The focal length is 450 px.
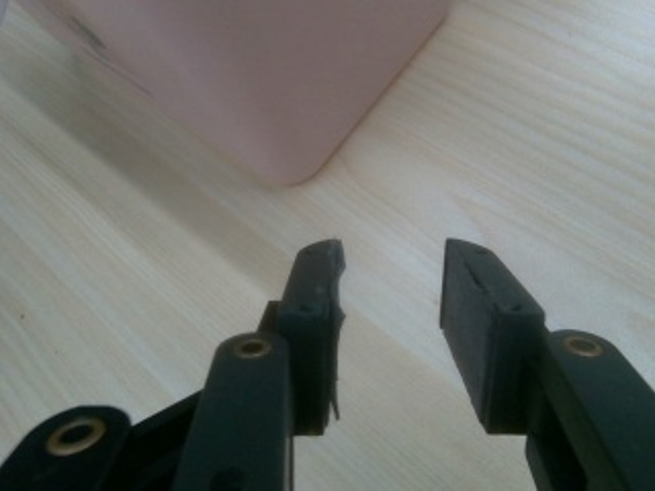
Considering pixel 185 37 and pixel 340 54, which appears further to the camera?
pixel 340 54

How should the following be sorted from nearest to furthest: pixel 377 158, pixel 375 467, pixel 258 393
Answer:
pixel 258 393 < pixel 375 467 < pixel 377 158

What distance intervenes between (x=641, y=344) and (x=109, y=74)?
313mm

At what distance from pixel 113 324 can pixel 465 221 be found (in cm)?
17.4

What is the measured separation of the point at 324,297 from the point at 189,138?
19.6 centimetres

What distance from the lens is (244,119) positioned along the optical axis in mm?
171

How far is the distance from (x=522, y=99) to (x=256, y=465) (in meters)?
0.214

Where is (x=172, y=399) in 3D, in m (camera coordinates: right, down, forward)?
(-0.068, 0.069, 0.201)

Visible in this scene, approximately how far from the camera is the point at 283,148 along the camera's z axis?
0.191 metres

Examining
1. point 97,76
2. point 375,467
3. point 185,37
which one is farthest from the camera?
point 97,76

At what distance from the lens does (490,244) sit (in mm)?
191

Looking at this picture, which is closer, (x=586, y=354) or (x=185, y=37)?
(x=586, y=354)

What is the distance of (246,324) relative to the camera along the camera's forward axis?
205 millimetres

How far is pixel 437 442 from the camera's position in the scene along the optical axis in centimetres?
17.0

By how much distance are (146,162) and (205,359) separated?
0.116 meters

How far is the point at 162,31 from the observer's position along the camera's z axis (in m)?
0.128

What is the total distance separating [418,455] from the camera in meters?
0.170

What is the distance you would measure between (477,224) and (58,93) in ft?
0.864

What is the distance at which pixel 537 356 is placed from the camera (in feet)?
0.233

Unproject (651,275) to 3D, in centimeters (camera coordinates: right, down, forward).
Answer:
(13.1, 1.2, 17.2)

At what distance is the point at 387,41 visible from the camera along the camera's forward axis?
0.201 m

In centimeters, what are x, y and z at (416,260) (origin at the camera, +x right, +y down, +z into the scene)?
(4.0, 0.7, 19.6)

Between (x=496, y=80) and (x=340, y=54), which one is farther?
(x=496, y=80)
